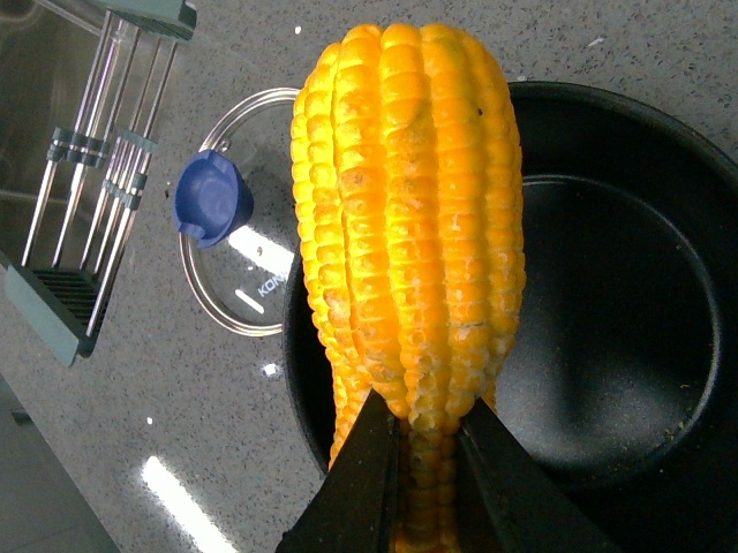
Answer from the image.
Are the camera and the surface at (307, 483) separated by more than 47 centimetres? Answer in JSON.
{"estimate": false}
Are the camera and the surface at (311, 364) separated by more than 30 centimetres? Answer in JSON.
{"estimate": false}
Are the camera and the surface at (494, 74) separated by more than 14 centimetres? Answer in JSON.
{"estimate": false}
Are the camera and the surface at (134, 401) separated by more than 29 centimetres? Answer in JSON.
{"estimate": true}
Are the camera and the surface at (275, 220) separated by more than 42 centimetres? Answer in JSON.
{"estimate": false}
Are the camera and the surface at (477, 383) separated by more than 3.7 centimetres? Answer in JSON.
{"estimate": true}
